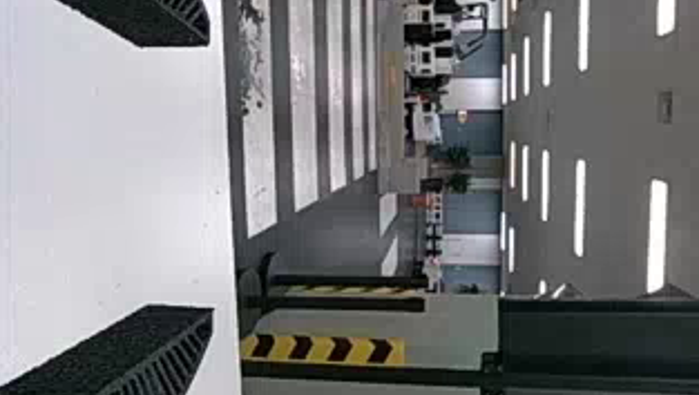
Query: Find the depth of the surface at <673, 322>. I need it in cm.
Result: approx. 138.6 cm
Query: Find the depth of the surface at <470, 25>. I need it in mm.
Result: approx. 10956 mm
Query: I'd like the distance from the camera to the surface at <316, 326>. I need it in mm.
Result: approx. 2456 mm
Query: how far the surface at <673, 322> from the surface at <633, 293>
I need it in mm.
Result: approx. 3354 mm
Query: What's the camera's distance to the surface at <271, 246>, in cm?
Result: approx. 283.2 cm
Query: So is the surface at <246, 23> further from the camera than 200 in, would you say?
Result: no
